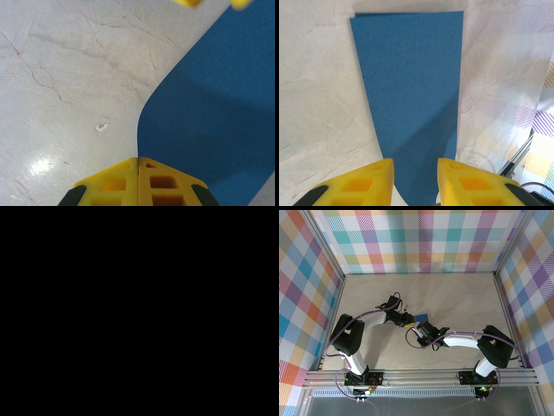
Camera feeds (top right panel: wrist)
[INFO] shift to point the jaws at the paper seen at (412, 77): Left by 0.2 cm, up by 3.1 cm.
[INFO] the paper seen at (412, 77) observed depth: 13.6 cm.
